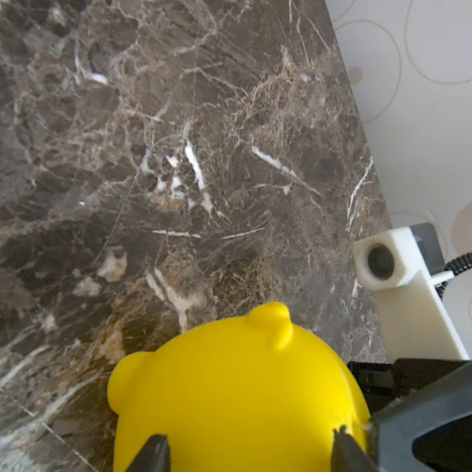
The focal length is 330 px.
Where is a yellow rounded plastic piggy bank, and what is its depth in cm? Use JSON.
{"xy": [247, 392], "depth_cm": 10.9}
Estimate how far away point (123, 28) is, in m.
0.168
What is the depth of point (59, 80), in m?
0.145
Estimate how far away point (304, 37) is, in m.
0.284
